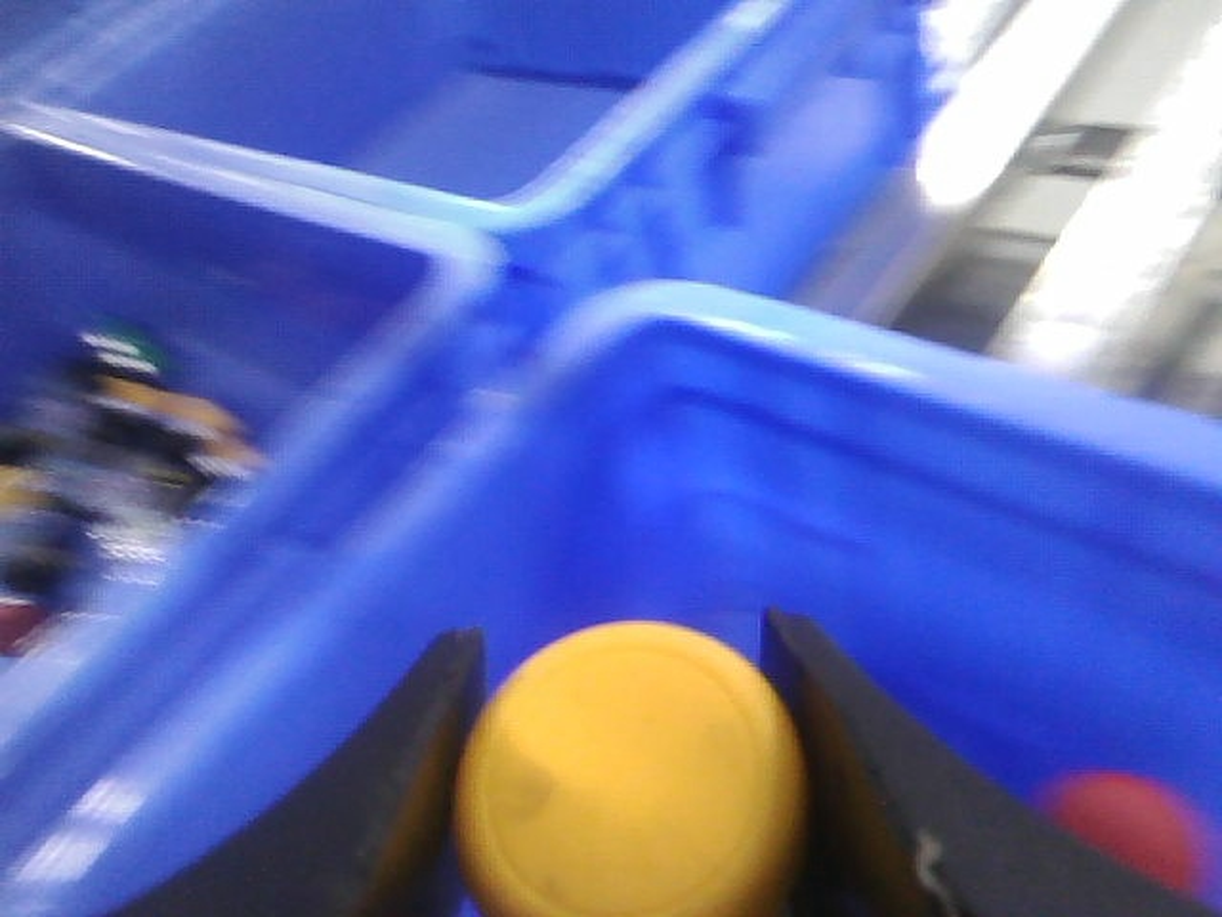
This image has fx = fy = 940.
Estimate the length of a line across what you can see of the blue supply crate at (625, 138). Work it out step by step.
True span ≈ 38.5 cm
Opposite edges: (123, 156), (900, 156)
Span in pixels = 900 - 123 = 777 px
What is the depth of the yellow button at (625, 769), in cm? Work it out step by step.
True span ≈ 3.3 cm
Opposite edges: (461, 769), (802, 769)
Span in pixels = 802 - 461 = 341 px
Depth = focal length × true span / span in pixels = 940 × 3.3 / 341 = 9.1 cm
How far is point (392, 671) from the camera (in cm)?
24.0
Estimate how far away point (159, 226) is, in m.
0.427
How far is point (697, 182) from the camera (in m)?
0.376
